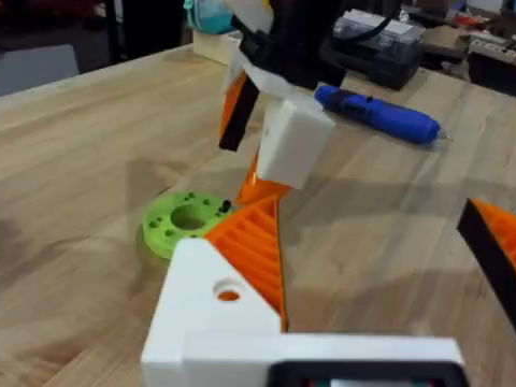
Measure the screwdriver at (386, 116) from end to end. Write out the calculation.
Physical size: about 21.0 cm
Edge pixels: (315, 93), (440, 135)
Size in pixels = sqrt((440 - 315)^2 + (135 - 93)^2) = 132 px
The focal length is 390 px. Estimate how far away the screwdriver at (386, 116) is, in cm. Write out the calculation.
Distance = focal length * physical size / size in pixels = 390 * 21.0 / 132 = 62.0 cm
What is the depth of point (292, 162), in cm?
25.9
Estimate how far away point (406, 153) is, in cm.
58.9
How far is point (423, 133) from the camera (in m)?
0.594
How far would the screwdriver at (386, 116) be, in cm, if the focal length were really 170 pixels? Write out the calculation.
Distance = focal length * physical size / size in pixels = 170 * 21.0 / 132 = 27.0 cm
